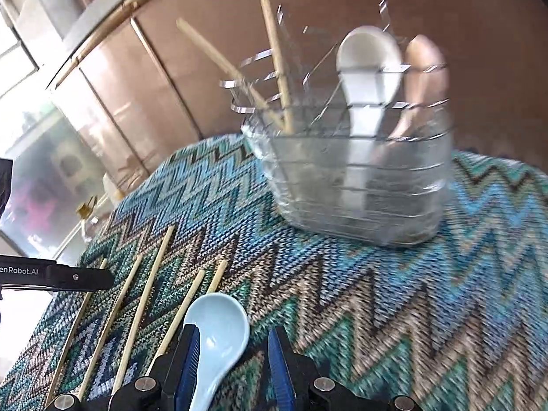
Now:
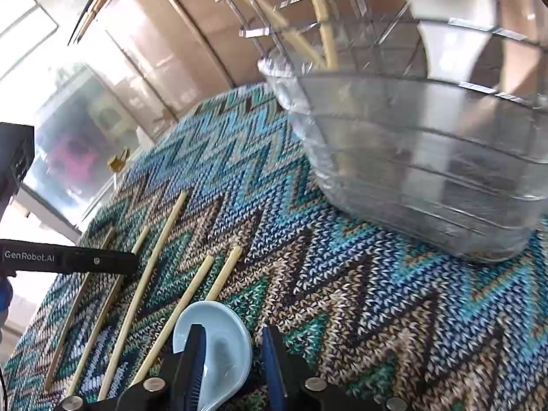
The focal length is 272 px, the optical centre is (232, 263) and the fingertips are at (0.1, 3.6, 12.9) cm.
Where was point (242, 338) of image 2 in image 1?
[242, 318]
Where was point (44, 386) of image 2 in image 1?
[45, 402]
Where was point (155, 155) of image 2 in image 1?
[138, 197]
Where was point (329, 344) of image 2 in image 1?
[301, 315]
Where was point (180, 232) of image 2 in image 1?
[172, 256]
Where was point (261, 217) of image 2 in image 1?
[238, 239]
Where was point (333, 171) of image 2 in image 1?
[291, 199]
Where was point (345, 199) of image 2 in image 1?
[301, 219]
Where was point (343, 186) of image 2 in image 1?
[298, 209]
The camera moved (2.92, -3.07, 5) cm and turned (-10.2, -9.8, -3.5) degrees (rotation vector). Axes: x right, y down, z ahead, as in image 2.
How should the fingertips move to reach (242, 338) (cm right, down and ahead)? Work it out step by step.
Same point in image 1: (242, 318)
Lens distortion: small
Without the rotation = (242, 318) rotated by (10.2, 9.8, 3.5) degrees = (287, 271)
Shift in y = 271 − 338 = -67 px
Pixels from centre = 271 − 263 = 8 px
Depth = (focal length × move down − pixels from centre × move ahead) / shift = (272 × (-3.07) − 8 × 5) / (-67) = (-835.04 − 40) / (-67) = -875.04 / (-67) = 13.1 cm
Right of the camera = (x − centre x) × depth / focal length = (242 − 232) × 13.1 / 272 = 0.5 cm
Down from the camera = (y − centre y) × depth / focal length = (338 − 263) × 13.1 / 272 = 3.6 cm
Offset = (right, down, depth) − fingertips = (0.5, 3.6, 13.1) − (0.1, 3.6, 12.9) = (0.4, 0.0, 0.2) cm
Would closing now pinch that exact spot? yes
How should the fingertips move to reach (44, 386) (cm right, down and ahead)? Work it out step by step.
Same point in image 1: (45, 402)
Lens distortion: large, but it mostly cancels out here
Without the rotation = (45, 402) rotated by (10.2, 9.8, 3.5) degrees = (111, 328)
Shift in x = 111 − 44 = 67 px
Pixels from centre = 111 − 232 = -121 px
Depth = (focal length × move right − pixels from centre × move ahead) / shift = (272 × 2.92 − (-121) × 5) / 67 = (794.24 − (-605)) / 67 = 1399.24 / 67 = 20.9 cm
Right of the camera ≈ -19.5 cm
Down from the camera ≈ 12.7 cm
Offset = (right, down, depth) − fingertips = (-19.5, 12.7, 20.9) − (0.1, 3.6, 12.9) = (-19.6, 9.1, 8.0) cm
Would closing now pinch that exact spot? no
